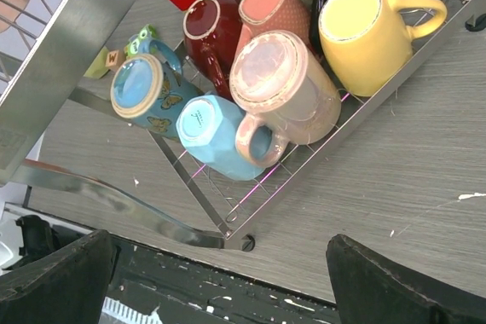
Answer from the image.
Which border of the image, right or left, is nearer to the yellow cup?
Answer: Right.
To get farther from the butterfly mug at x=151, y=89, which way should the gripper slide sideways in the camera's view, right or left?
Answer: Right.
After a quarter turn clockwise of the image, which of the butterfly mug or the yellow cup lies closer to the right edge?
Answer: The yellow cup.
Discarding the one that sits lower in the picture, which of the yellow cup or the butterfly mug is kept?
Answer: The yellow cup.
After a 90-degree clockwise rotation of the image, is the yellow cup positioned above or below the butterfly mug?
Answer: Below.
